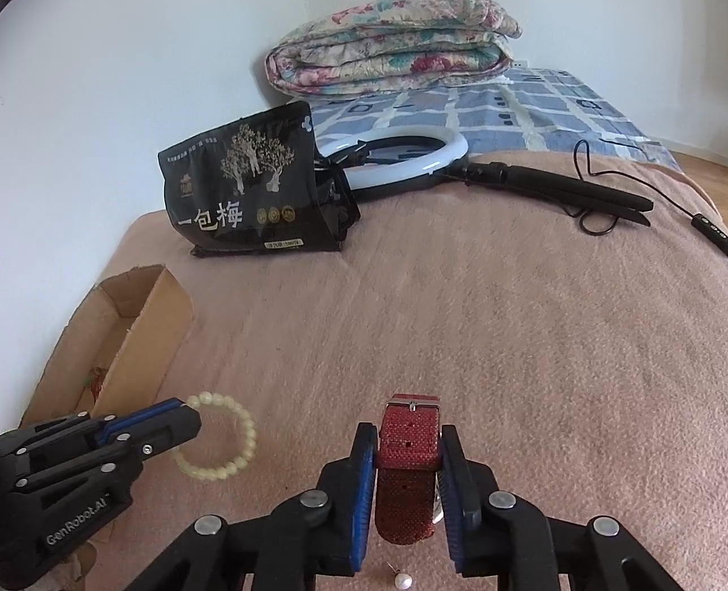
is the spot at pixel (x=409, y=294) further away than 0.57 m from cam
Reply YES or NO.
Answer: NO
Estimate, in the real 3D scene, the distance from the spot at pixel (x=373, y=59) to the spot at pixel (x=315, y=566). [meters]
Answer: Roughly 1.115 m
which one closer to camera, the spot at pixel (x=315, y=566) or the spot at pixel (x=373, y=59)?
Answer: The spot at pixel (x=315, y=566)
